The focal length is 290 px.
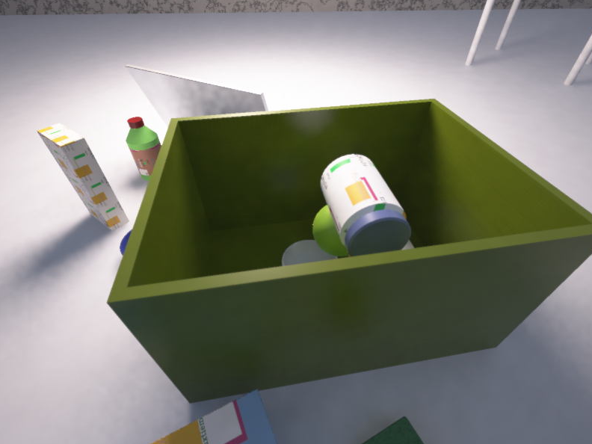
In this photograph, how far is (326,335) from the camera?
0.287 metres

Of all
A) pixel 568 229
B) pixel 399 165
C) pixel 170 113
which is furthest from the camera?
pixel 170 113

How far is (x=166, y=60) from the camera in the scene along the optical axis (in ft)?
4.678

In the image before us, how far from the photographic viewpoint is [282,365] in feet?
1.048

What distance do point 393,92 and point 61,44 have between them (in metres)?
1.900

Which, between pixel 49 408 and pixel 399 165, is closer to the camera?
pixel 49 408

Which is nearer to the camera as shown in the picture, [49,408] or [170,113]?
[49,408]

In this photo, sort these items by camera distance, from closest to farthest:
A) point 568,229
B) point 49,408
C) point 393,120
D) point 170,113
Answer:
point 568,229 < point 49,408 < point 393,120 < point 170,113

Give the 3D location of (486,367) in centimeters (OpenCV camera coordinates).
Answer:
(24.4, 18.6, 37.6)

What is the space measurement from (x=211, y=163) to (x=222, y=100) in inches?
6.71

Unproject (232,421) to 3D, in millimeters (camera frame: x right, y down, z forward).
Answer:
(-60, 187, 276)

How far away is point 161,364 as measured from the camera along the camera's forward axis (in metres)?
0.272

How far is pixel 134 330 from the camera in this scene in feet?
0.748

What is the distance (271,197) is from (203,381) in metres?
0.307

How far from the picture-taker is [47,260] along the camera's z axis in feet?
1.686

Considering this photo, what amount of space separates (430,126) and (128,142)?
0.594 m

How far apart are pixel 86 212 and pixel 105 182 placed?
0.143 m

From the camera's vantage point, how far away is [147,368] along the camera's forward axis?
1.247ft

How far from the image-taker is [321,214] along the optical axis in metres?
0.407

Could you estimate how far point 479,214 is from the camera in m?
0.381

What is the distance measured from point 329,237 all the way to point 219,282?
20.7cm

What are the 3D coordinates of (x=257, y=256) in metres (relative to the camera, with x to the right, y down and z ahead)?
(-0.067, 0.060, 0.511)
